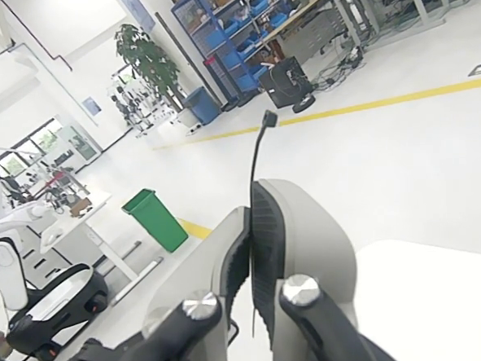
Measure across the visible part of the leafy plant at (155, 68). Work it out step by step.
Actual span ≈ 120.6 cm
Edge pixels: (118, 31), (177, 90)
Span in the image = √((177 - 118)² + (90 - 31)²) = 83 px
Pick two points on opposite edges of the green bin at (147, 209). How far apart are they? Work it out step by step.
Actual span ≈ 48.2 cm
Edge pixels: (134, 196), (181, 243)
Span in the image = √((181 - 134)² + (243 - 196)²) = 66 px
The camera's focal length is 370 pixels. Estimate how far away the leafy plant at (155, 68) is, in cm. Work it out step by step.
Depth = focal length × actual span / span in the image = 370 × 120.6 / 83 = 537.6 cm
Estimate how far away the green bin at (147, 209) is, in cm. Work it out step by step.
Depth = focal length × actual span / span in the image = 370 × 48.2 / 66 = 270.2 cm
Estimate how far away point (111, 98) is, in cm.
677.5
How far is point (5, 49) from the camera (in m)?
6.454
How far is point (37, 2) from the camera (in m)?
6.433
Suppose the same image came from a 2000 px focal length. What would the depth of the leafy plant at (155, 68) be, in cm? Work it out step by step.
Depth = focal length × actual span / span in the image = 2000 × 120.6 / 83 = 2906.0 cm
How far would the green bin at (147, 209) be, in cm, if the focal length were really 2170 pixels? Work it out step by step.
Depth = focal length × actual span / span in the image = 2170 × 48.2 / 66 = 1584.8 cm
